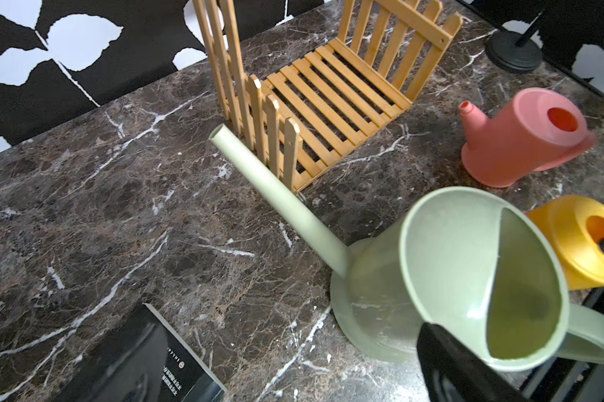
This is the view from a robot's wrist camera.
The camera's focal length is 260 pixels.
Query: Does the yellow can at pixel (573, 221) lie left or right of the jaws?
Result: Right, judging by the image.
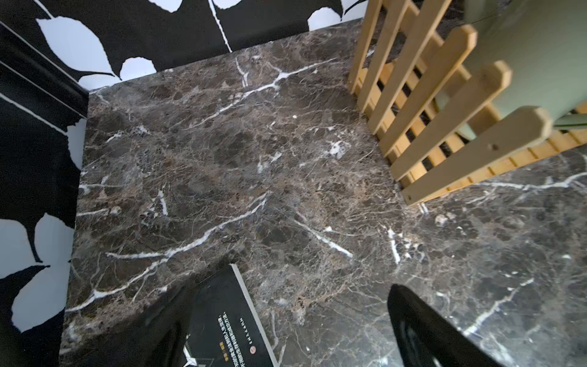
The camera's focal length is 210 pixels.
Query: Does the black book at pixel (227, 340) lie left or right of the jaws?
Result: Left, judging by the image.
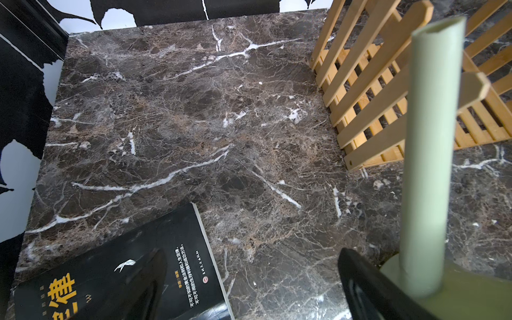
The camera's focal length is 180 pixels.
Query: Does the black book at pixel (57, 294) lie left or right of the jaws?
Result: Left, judging by the image.
